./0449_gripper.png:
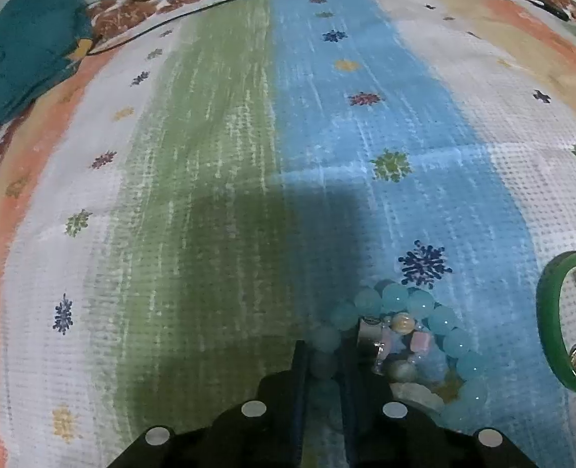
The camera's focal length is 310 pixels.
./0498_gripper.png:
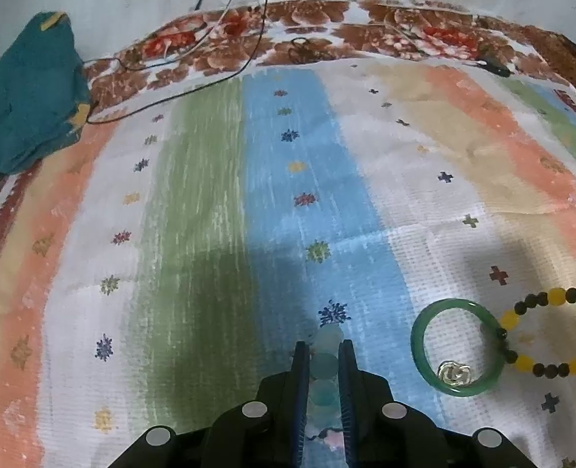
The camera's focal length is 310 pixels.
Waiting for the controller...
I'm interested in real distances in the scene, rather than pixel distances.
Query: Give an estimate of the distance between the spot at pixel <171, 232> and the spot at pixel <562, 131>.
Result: approx. 62.4 centimeters
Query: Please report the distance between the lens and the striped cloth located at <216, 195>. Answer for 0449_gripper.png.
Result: approx. 15.9 centimeters
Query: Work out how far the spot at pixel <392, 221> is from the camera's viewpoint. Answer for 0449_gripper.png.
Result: approx. 13.4 centimeters
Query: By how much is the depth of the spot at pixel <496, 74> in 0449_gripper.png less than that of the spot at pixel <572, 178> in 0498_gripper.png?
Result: 9.8 centimeters
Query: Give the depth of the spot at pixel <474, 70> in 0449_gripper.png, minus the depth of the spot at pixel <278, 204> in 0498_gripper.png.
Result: -9.7 centimeters
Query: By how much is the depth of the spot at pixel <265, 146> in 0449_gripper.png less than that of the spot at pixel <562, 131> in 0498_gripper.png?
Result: 19.8 centimeters
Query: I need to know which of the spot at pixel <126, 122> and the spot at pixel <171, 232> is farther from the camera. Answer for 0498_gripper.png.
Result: the spot at pixel <126, 122>
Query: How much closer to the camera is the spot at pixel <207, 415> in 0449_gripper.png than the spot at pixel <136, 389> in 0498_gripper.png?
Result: 8.3 centimeters
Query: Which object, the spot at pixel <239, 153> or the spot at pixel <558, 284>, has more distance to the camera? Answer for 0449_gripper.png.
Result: the spot at pixel <239, 153>
